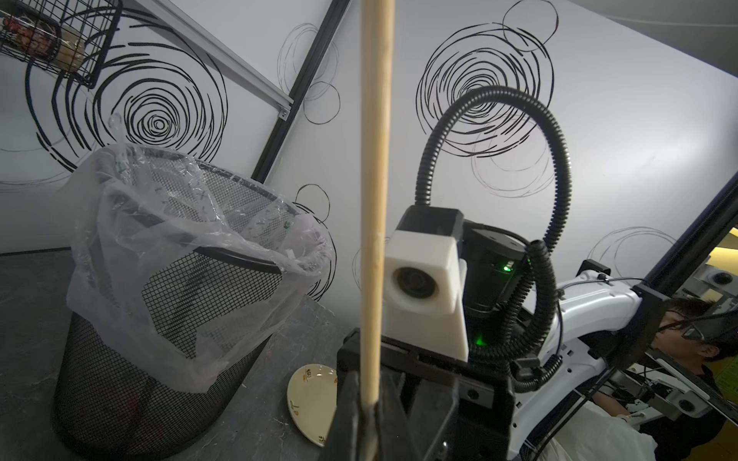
Between pixel (x=492, y=58) and pixel (x=260, y=305), the one more in the foreground is pixel (x=260, y=305).
Comparing pixel (x=140, y=317) and pixel (x=656, y=46), the more distant object is pixel (x=656, y=46).
Seen from the camera, pixel (x=144, y=292) lies at a depth of eighteen centimetres.
Between pixel (x=208, y=254) and pixel (x=275, y=288), the one closer to the camera is pixel (x=208, y=254).
Pixel (x=260, y=305) and pixel (x=656, y=46) are ninety-two centimetres apart.
The distance of pixel (x=140, y=317) from pixel (x=492, y=58) is about eighty-two centimetres.
